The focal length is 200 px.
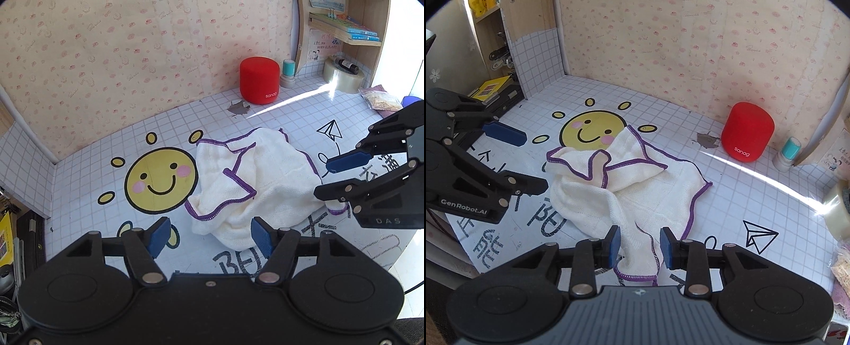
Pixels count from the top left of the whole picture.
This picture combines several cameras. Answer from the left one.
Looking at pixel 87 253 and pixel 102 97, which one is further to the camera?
pixel 102 97

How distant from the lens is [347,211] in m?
0.220

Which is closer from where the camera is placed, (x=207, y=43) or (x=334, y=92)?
(x=207, y=43)

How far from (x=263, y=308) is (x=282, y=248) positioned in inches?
1.50

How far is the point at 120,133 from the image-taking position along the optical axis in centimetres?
35.8

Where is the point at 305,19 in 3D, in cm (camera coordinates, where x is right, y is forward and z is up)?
(19.8, 28.0, 31.9)

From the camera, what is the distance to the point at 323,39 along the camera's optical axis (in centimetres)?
33.0

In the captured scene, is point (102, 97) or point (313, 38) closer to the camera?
point (102, 97)

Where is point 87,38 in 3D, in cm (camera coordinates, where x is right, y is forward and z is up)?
(-18.2, 19.8, 20.2)

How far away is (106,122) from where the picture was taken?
1.111 feet

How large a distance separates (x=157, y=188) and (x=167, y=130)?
119 mm

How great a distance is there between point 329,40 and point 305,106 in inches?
8.74

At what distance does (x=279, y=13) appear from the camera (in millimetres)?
277

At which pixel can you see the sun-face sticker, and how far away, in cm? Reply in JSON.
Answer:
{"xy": [160, 181], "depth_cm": 28.3}

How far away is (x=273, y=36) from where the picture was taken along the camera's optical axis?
32.0cm

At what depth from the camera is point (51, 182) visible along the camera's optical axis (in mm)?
306

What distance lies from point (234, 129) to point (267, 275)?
0.953ft

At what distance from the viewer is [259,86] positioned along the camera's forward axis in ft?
1.047

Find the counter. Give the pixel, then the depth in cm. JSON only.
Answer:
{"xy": [265, 117], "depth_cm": 33.7}
